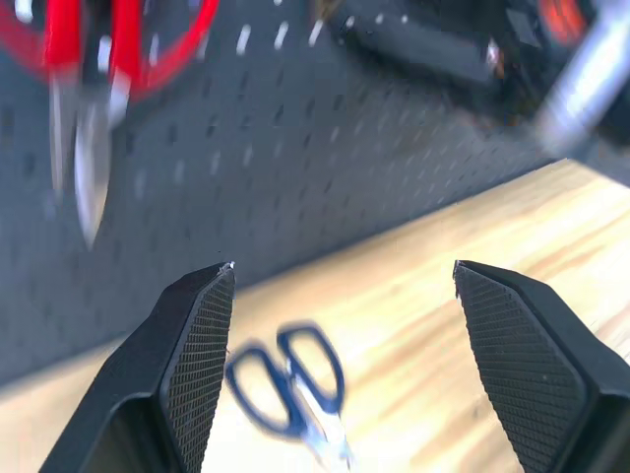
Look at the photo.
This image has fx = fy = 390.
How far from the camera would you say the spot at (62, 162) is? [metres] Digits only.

0.184

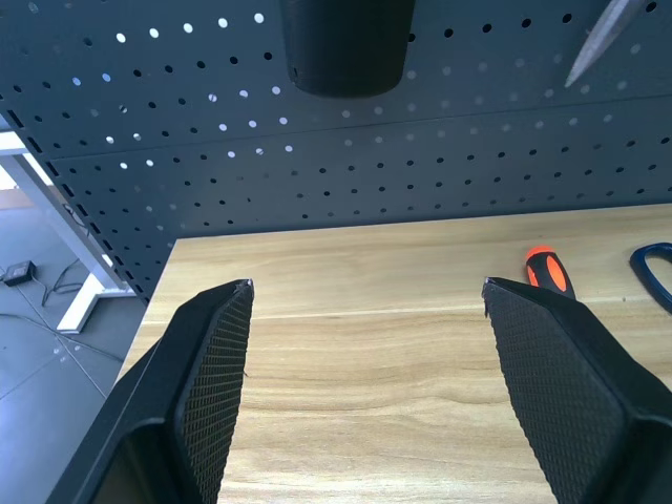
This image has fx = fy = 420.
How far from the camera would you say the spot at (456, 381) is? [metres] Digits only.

0.265

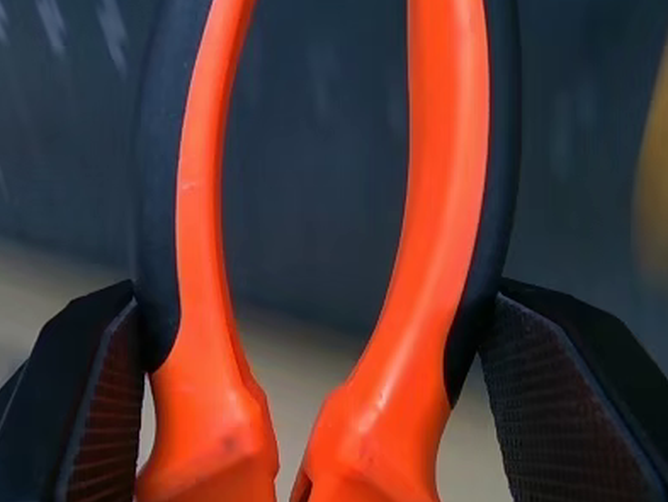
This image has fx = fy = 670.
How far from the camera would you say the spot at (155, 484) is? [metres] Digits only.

0.080

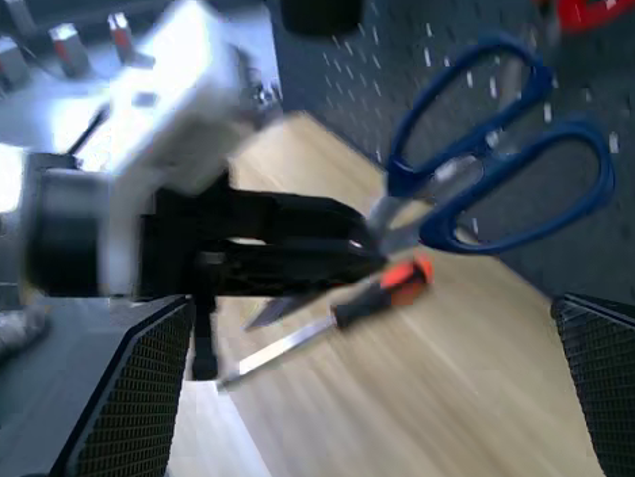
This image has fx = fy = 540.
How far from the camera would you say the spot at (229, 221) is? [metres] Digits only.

0.203

